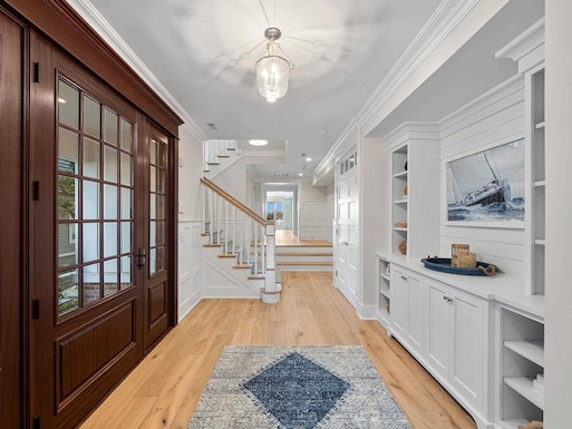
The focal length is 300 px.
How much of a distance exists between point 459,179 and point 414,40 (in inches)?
53.6

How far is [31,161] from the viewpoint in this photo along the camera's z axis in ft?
4.78

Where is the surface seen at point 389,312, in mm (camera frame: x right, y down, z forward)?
(1166, 1112, 3348)

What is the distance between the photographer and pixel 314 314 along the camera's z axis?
3.85 metres

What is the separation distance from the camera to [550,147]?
4.04ft

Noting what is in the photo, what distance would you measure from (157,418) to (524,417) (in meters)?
2.16

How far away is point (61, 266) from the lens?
5.56 ft

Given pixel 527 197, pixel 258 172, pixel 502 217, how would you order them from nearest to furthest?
pixel 527 197, pixel 502 217, pixel 258 172

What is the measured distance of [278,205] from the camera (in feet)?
55.0

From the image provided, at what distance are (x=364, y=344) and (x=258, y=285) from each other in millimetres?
2050

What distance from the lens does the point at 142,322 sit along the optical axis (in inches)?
102

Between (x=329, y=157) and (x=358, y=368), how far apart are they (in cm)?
431

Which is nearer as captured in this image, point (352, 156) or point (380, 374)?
point (380, 374)

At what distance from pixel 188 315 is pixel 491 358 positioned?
3.21 m

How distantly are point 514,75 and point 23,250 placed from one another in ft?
10.3

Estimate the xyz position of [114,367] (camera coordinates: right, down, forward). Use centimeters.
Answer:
(-128, 114, 215)

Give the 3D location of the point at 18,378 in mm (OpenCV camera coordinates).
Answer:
(-1285, 788, 1363)

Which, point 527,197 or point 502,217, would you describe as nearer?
point 527,197

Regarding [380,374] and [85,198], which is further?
[380,374]

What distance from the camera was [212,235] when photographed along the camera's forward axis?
4640 mm

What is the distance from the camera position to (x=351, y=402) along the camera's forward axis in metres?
1.98

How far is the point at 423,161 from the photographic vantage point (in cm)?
318

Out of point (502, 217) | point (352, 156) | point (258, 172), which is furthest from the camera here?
point (258, 172)
